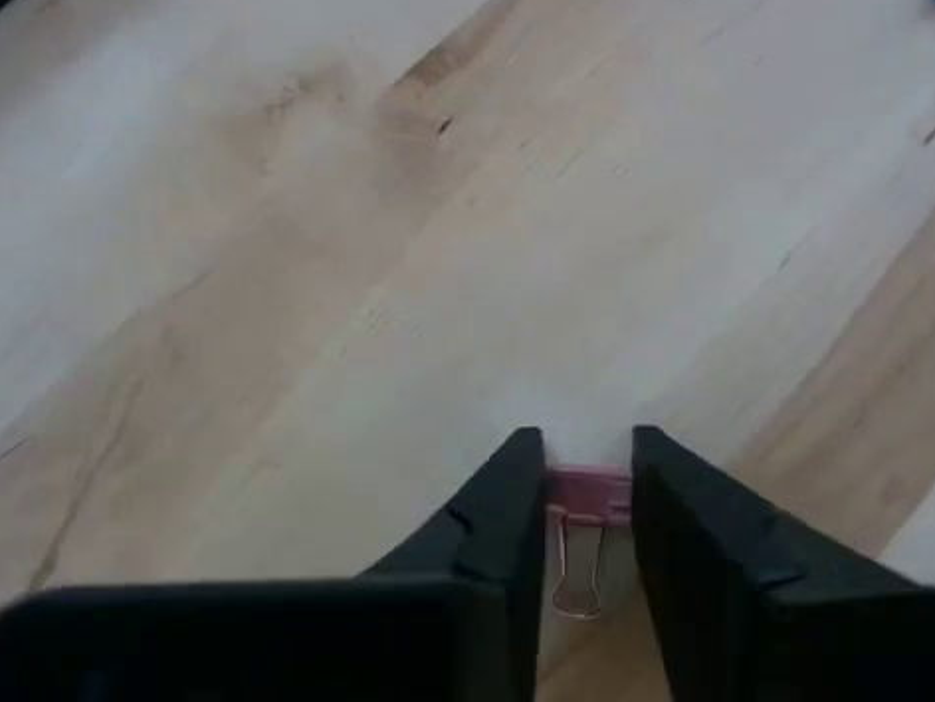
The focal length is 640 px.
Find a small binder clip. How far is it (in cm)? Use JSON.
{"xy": [591, 492], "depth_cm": 9.2}
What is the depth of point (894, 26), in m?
0.105
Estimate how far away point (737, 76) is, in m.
0.106
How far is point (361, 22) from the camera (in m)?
0.116
